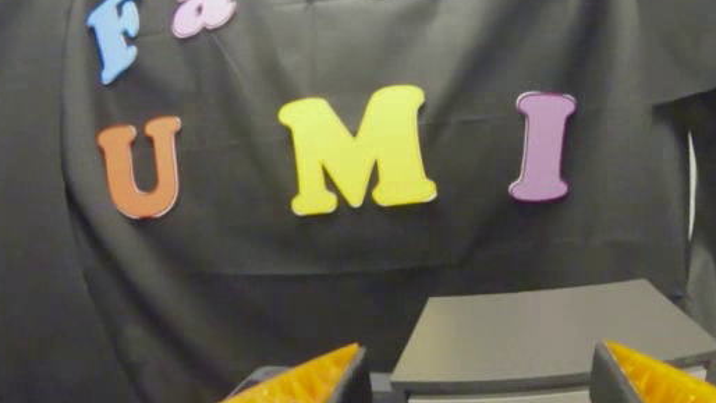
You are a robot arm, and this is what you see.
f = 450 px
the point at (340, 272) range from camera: 114.2 centimetres
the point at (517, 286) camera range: 106.0 centimetres
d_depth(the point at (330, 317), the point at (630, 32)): 29.6 centimetres
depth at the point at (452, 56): 100.7 centimetres
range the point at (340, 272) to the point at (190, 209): 47.3 centimetres
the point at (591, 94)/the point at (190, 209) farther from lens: The point at (190, 209)
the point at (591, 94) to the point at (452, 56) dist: 35.8 centimetres
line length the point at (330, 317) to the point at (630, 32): 114.3 centimetres
